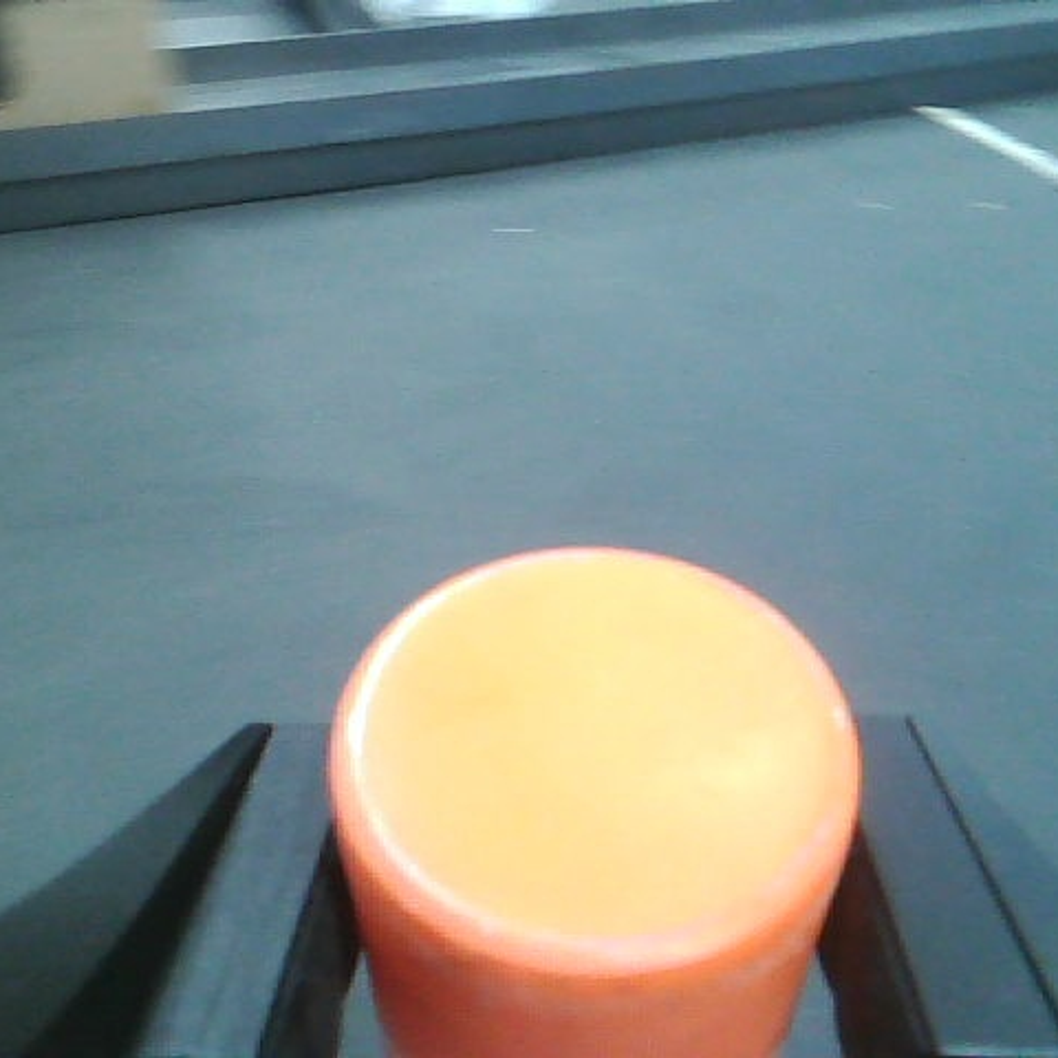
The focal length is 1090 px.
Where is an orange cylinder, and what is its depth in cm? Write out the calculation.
Position in the image: (598, 750)
Endpoints: (336, 803), (856, 803)
Size in pixels = 856 − 336 = 520 px
Actual size ≈ 4.5 cm
Depth = focal length × actual size / size in pixels = 1090 × 4.5 / 520 = 9.4 cm
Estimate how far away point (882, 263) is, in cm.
83.0
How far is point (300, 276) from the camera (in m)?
0.791
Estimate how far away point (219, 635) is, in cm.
51.4
